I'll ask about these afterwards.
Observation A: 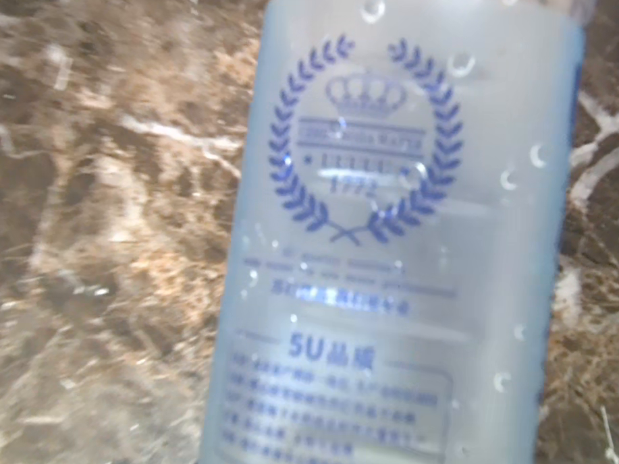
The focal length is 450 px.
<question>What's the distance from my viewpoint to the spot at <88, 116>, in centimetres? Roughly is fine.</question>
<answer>18</answer>
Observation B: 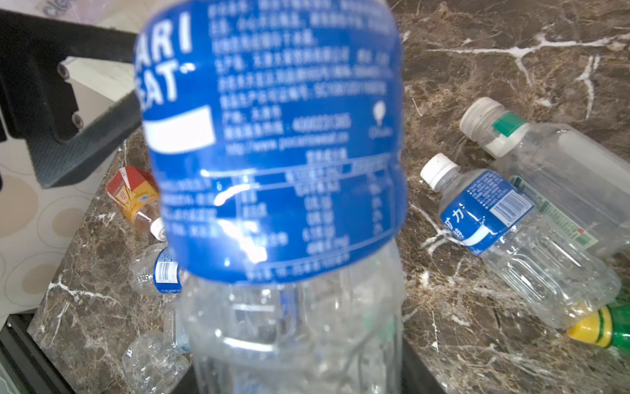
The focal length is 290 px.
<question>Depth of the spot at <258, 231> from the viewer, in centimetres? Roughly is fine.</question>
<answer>5</answer>
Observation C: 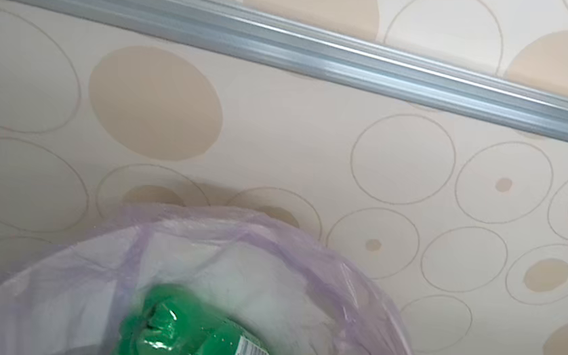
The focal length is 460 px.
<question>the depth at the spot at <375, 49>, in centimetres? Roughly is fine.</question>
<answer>36</answer>
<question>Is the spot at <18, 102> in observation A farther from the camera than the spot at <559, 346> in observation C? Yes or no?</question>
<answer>no</answer>
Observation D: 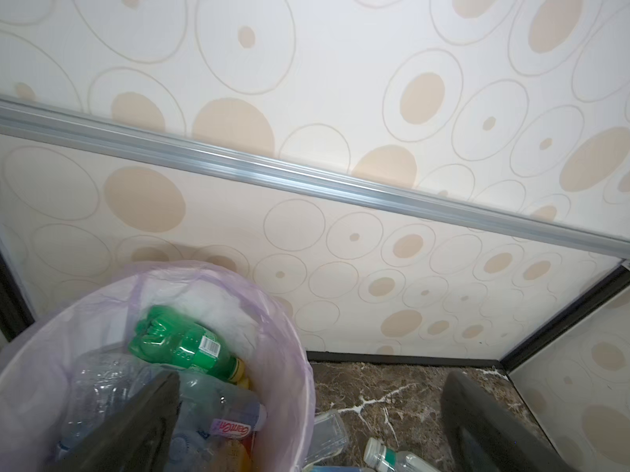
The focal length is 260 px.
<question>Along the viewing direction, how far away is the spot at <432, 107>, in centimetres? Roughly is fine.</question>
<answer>35</answer>
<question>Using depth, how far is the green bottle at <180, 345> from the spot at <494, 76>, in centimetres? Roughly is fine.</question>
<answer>51</answer>
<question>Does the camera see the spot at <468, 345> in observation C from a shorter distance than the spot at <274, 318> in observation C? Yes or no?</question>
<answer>no</answer>
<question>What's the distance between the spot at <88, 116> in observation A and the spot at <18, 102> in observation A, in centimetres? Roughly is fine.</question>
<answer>3</answer>
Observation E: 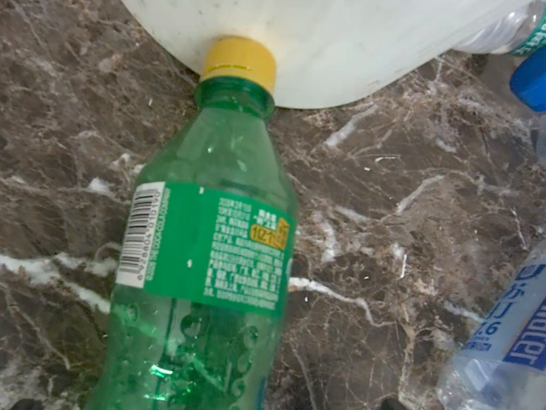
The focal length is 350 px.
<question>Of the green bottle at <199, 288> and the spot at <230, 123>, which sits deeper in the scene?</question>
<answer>spot at <230, 123></answer>
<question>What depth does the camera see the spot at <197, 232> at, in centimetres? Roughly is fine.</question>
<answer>10</answer>
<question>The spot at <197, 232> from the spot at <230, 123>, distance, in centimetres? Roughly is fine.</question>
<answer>4</answer>
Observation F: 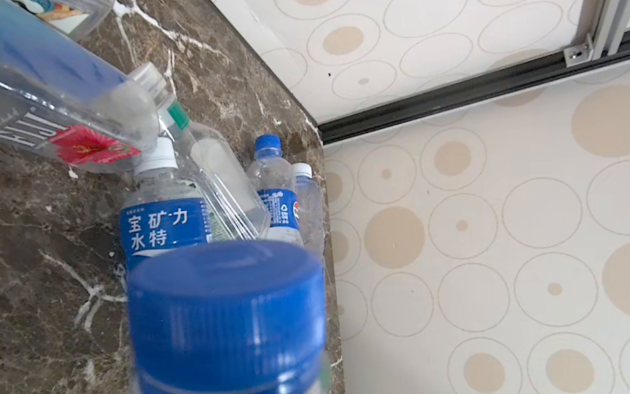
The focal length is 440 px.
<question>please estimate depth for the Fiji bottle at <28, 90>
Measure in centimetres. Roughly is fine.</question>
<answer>20</answer>
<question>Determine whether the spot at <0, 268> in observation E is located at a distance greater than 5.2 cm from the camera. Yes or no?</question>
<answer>yes</answer>
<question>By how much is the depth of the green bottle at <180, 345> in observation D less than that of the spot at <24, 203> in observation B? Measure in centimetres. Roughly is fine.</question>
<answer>16</answer>
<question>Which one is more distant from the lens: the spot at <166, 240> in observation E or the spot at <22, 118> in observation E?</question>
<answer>spot at <22, 118> in observation E</answer>
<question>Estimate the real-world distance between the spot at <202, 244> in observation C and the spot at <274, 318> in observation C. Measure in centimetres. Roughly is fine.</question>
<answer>9</answer>
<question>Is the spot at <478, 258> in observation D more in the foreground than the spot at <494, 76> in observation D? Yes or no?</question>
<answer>no</answer>
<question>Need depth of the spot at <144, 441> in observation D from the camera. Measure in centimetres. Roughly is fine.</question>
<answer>8</answer>
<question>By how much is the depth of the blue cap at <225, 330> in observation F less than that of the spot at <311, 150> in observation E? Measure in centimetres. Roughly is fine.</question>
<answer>14</answer>
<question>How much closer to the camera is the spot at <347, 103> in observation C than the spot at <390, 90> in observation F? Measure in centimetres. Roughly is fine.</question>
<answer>41</answer>
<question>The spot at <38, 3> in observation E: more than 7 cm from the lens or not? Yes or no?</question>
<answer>yes</answer>
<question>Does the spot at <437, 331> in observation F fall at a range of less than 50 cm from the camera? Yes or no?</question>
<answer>no</answer>
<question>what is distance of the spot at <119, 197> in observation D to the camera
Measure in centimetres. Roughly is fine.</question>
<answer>37</answer>
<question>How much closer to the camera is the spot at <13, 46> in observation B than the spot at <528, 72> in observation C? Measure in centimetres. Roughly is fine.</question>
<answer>25</answer>
